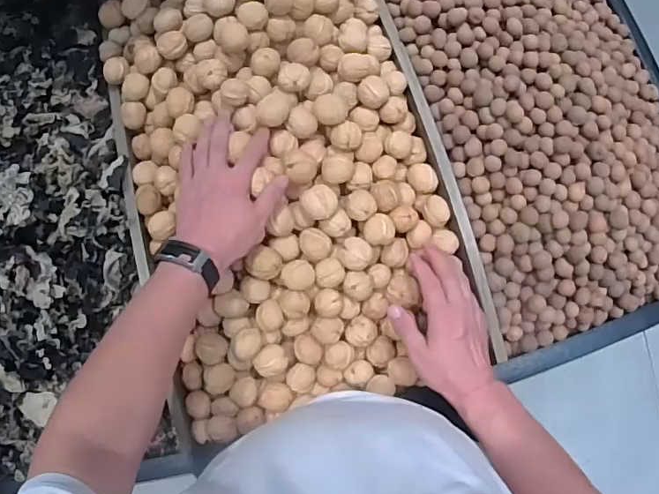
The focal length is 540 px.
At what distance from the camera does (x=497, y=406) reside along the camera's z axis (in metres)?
0.51

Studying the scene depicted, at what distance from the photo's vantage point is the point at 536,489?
1.472ft

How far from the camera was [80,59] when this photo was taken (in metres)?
0.69

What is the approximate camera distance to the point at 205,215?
551 mm

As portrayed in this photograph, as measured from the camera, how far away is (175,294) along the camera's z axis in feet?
1.59

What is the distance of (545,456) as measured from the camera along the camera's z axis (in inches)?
18.45

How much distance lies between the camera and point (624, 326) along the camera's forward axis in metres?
0.65

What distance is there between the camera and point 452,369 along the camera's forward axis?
0.54m

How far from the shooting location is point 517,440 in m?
0.48
